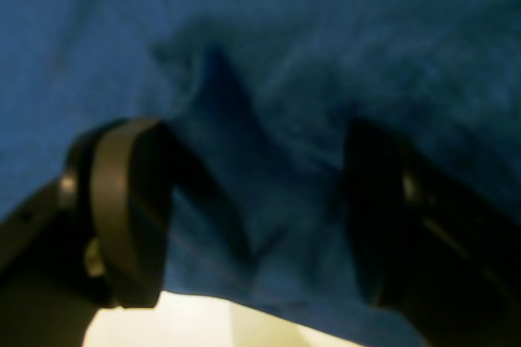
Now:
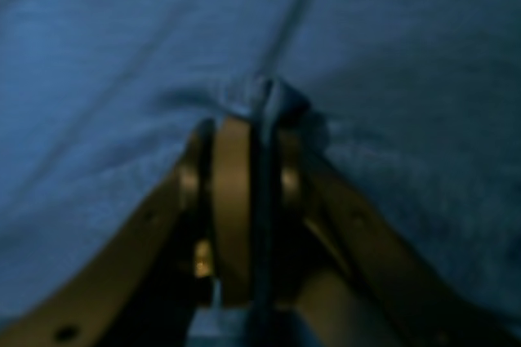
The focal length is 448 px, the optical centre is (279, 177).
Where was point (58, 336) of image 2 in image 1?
on the gripper
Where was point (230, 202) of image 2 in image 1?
moved
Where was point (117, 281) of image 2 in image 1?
on the gripper
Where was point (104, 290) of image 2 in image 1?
on the gripper
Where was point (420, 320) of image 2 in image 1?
on the gripper
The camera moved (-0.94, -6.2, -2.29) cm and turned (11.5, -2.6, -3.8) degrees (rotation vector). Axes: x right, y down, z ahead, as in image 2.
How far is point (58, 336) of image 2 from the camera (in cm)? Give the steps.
Match in image 1: it moves with the camera, so can't triangulate
Depth ≈ 5.7 cm
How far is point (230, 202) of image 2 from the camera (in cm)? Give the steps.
Match in image 1: it moved, so can't triangulate
Depth ≈ 9.2 cm
